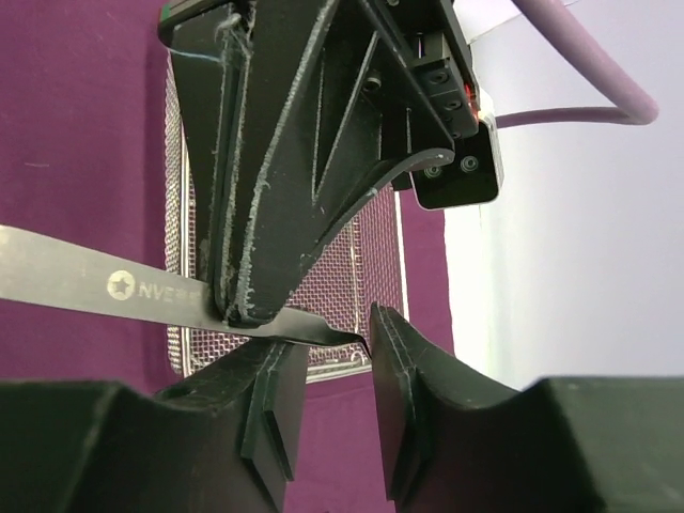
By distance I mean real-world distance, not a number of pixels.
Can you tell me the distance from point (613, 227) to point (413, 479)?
0.646 m

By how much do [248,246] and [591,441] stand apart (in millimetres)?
69

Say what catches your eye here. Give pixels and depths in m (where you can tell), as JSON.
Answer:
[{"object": "flat steel instrument", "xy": [96, 283], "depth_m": 0.073}, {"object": "tray mesh", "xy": [374, 257]}, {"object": "cloth", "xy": [86, 129], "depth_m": 0.348}]

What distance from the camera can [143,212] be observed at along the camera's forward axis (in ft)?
1.209

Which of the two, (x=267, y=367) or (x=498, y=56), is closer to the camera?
(x=267, y=367)

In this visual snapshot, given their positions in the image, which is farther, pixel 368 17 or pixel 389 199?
pixel 389 199

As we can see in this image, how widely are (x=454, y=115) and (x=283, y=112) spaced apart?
0.087 metres

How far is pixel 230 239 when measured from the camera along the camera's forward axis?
8.9 cm

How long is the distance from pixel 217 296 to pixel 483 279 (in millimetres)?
684

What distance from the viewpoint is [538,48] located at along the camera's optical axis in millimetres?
706

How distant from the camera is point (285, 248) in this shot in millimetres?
94

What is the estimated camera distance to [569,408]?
1.24 inches

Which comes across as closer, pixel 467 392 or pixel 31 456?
pixel 31 456

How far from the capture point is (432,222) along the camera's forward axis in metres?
0.635

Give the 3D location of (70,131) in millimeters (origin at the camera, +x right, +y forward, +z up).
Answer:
(-221, 340, 101)

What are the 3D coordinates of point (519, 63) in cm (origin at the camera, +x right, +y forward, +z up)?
(31.6, 73.2, 33.6)

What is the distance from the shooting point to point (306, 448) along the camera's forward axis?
17.22 inches

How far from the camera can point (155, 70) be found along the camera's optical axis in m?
0.394
